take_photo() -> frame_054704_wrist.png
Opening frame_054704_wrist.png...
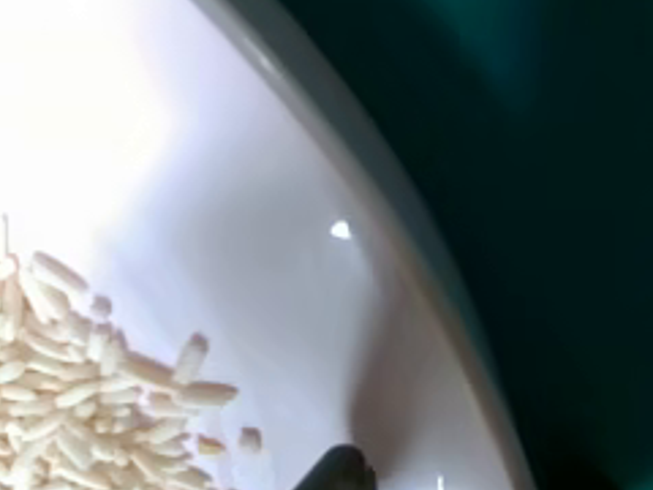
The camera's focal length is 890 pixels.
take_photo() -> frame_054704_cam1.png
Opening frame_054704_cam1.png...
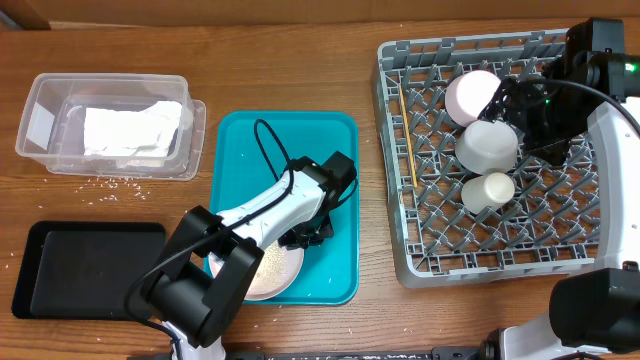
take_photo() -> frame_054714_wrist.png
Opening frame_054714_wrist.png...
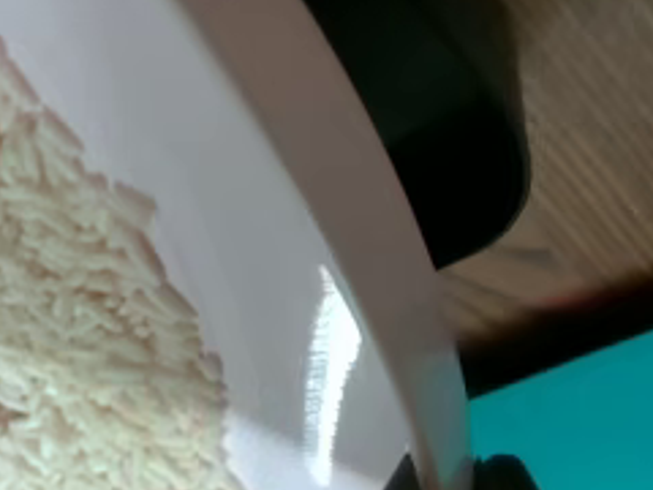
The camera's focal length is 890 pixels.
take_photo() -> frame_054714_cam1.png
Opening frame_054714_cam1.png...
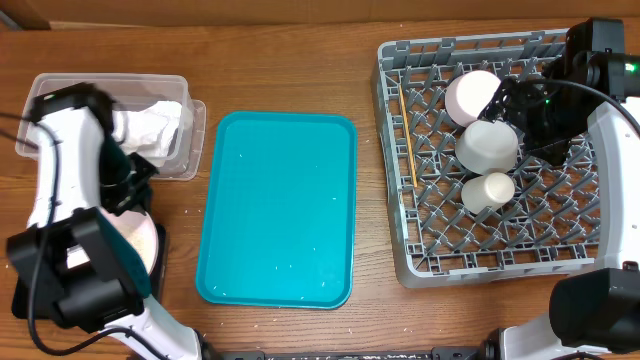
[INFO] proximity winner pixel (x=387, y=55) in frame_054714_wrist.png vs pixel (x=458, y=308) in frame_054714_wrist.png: pixel (x=387, y=55) in frame_054714_wrist.png
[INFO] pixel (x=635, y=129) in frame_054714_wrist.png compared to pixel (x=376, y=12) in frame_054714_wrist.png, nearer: pixel (x=376, y=12) in frame_054714_wrist.png
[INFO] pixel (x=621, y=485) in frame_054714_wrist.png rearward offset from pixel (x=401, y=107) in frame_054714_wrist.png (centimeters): 11
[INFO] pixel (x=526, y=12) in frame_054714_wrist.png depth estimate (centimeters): 18
